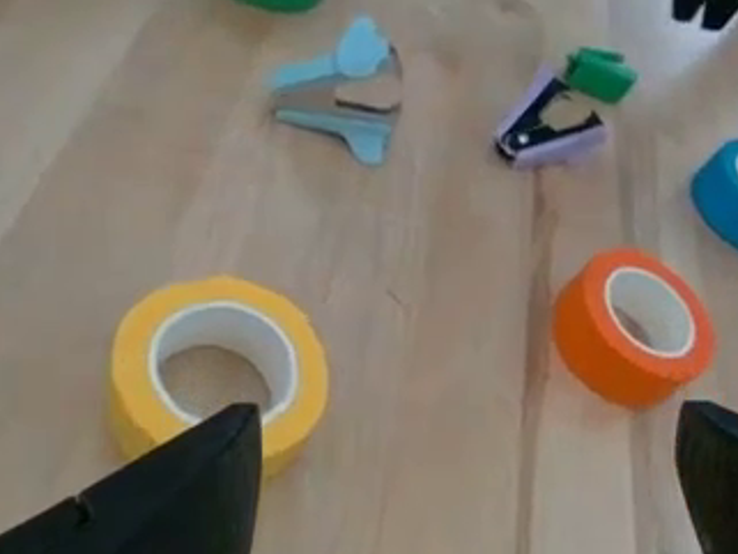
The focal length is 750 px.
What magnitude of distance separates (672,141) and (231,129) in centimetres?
25.6

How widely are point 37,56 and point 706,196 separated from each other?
321 mm

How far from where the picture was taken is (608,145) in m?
0.39

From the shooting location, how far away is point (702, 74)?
0.48m

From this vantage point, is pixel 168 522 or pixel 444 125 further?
pixel 444 125

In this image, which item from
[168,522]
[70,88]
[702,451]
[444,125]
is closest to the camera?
[168,522]

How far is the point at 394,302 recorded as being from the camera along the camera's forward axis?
0.28 metres

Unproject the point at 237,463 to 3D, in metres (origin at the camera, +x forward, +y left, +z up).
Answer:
(0.093, 0.016, -0.023)

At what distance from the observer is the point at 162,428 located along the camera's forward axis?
197 millimetres

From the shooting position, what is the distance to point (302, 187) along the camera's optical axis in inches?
11.73

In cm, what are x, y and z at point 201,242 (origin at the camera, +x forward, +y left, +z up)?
(26.5, 5.9, 1.2)

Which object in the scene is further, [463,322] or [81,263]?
[463,322]

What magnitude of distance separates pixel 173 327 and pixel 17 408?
0.158 feet

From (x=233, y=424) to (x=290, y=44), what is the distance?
0.28 metres

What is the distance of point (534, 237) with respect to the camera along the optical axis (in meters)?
0.33

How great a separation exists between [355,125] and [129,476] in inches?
10.00

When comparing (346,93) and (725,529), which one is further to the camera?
(346,93)

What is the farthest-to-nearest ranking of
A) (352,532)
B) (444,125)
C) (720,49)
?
(720,49) → (444,125) → (352,532)

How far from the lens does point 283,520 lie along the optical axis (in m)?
0.22

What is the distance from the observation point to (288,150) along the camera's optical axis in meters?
0.31

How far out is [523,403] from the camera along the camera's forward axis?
10.77 inches

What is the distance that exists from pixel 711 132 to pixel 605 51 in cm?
8.8

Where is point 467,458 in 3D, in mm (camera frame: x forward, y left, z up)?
(252, -34, -62)
